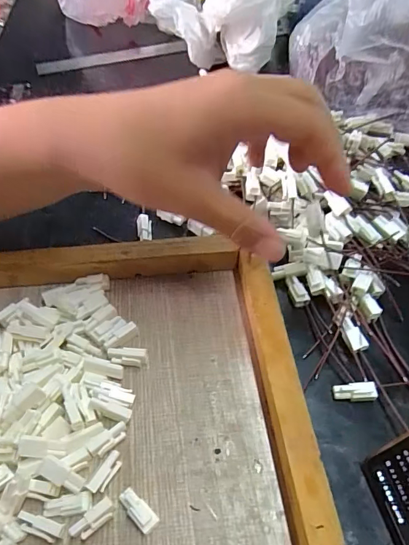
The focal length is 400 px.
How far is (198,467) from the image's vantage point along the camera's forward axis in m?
0.206

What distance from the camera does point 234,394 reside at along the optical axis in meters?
0.241

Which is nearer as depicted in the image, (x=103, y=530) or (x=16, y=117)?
(x=103, y=530)

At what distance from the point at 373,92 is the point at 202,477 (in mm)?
392

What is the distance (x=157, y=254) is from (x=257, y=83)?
4.80 inches

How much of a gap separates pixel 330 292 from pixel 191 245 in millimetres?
106

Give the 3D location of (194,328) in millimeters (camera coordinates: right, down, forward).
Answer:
(-8, 45, 276)

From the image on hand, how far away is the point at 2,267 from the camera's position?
287 mm

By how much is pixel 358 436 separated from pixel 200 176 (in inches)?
6.92

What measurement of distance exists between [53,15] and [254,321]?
4.644ft

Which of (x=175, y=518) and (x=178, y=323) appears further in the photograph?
(x=178, y=323)

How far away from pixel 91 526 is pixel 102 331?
124 millimetres

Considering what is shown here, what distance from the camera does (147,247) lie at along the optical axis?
0.303 m

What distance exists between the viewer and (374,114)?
17.40 inches

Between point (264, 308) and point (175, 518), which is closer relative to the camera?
point (175, 518)

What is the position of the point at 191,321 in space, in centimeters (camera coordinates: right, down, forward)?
(-1.0, 4.0, 28.1)

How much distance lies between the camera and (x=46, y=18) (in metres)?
1.369

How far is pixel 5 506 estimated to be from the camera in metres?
0.180

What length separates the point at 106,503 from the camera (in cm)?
18.2

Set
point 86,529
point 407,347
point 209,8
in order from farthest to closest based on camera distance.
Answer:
1. point 209,8
2. point 407,347
3. point 86,529

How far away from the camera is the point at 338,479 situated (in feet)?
0.690

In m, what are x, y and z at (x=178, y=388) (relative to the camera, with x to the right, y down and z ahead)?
(-0.017, 0.078, 0.242)

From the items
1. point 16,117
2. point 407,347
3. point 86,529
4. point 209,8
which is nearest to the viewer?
point 86,529
